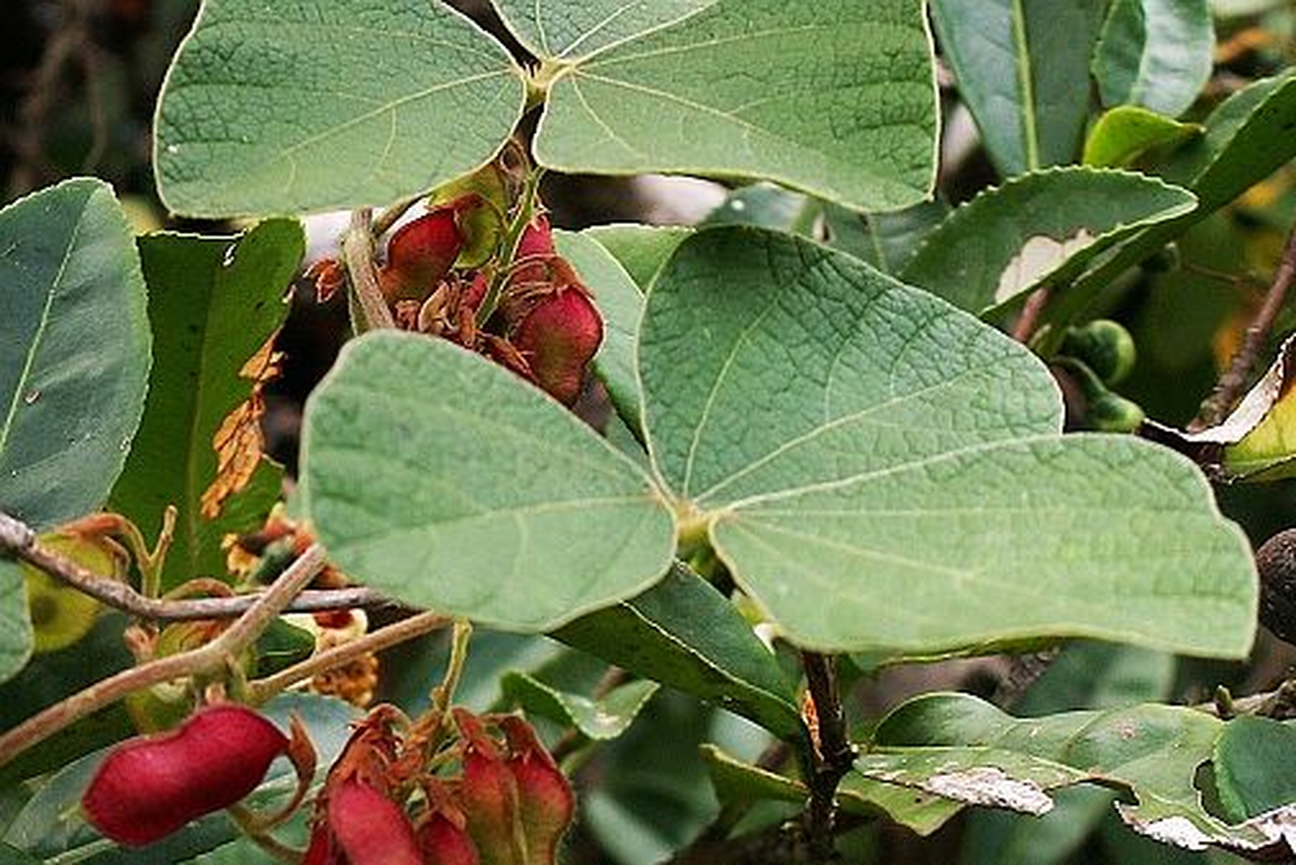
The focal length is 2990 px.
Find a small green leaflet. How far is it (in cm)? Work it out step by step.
Location: (473, 488)
Opposite edges: (309, 409), (658, 578)
Span in pixels = √((658 − 309)² + (578 − 409)²) = 388 px
True span ≈ 4.3 cm
Distance from the camera = focal length × true span / span in pixels = 2990 × 4.3 / 388 = 33.1 cm
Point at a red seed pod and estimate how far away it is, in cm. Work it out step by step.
Location: (180, 773)
Opposite edges: (88, 817), (278, 730)
Span in pixels = √((278 − 88)² + (817 − 730)²) = 209 px
True span ≈ 2.5 cm
Distance from the camera = focal length × true span / span in pixels = 2990 × 2.5 / 209 = 35.8 cm
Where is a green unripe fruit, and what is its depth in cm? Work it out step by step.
Location: (62, 599)
Opposite edges: (44, 650), (85, 540)
Span in pixels = √((85 − 44)² + (650 − 540)²) = 117 px
True span ≈ 1.6 cm
Distance from the camera = focal length × true span / span in pixels = 2990 × 1.6 / 117 = 40.9 cm
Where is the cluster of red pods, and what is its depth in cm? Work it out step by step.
Location: (481, 263)
Opposite edges: (404, 224), (591, 360)
Span in pixels = √((591 − 404)² + (360 − 224)²) = 231 px
True span ≈ 3.2 cm
Distance from the camera = focal length × true span / span in pixels = 2990 × 3.2 / 231 = 41.4 cm
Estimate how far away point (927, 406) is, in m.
0.392
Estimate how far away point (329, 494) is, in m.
0.324
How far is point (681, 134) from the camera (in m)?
0.385
